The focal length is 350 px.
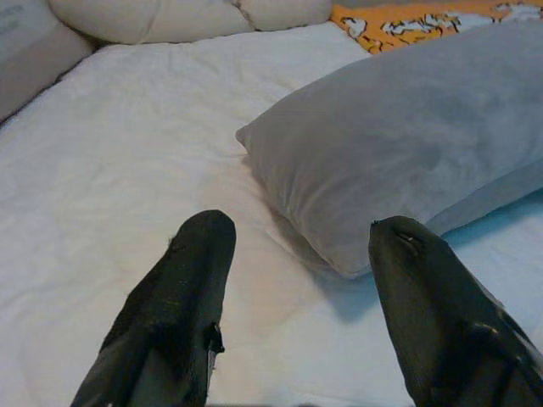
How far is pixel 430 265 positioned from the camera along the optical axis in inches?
2.78

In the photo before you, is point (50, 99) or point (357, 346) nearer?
point (357, 346)

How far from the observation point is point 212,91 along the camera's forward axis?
2.149 feet

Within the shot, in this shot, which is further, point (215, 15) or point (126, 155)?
point (215, 15)

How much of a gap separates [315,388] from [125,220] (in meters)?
0.271

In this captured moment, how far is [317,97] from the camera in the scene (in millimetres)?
312

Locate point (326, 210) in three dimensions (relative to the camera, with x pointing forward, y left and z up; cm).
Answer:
(25.0, -3.7, -0.5)

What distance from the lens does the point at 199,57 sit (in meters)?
0.815

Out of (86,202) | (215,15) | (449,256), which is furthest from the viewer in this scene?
(215,15)

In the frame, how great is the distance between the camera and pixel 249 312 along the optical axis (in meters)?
0.284

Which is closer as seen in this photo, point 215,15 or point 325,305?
point 325,305

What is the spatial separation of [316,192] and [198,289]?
20.1 centimetres

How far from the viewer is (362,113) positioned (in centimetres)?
26.3

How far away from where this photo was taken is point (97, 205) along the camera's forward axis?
0.410m

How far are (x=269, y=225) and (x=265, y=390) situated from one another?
0.536 feet

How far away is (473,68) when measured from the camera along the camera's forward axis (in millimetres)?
281

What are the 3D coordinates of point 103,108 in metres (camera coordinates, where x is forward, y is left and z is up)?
(0.634, 0.320, 0.180)

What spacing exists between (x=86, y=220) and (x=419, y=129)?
35.9cm

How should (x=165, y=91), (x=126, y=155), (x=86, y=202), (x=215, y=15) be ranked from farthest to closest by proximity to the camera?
1. (x=215, y=15)
2. (x=165, y=91)
3. (x=126, y=155)
4. (x=86, y=202)

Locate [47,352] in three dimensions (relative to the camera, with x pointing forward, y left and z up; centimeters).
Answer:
(27.0, 18.2, -11.8)

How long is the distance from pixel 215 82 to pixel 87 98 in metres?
0.256

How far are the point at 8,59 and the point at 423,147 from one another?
2.503 ft

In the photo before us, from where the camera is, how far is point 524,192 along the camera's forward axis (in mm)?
308
